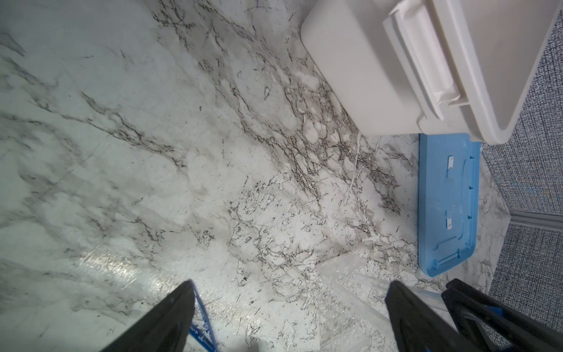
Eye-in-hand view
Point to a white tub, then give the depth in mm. (365, 76), 239 mm
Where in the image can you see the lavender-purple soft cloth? No lavender-purple soft cloth in view, so I can't say.
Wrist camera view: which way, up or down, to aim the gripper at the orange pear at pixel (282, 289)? This image doesn't seem to have an orange pear in it.
